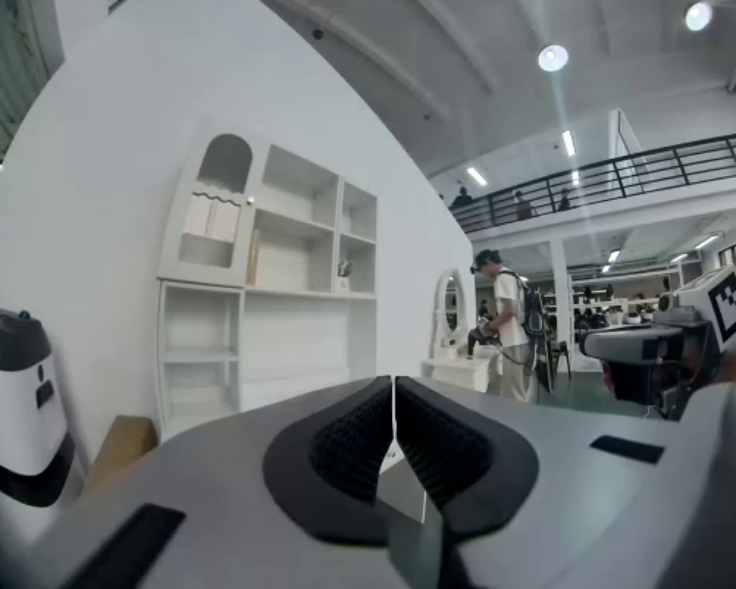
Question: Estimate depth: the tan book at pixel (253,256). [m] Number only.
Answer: 0.83

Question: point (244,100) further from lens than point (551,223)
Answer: No

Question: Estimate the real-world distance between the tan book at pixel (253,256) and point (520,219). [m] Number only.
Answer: 4.88

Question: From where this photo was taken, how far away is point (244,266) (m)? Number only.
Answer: 0.78

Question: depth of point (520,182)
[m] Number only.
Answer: 4.13

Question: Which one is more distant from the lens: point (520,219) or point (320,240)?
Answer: point (520,219)

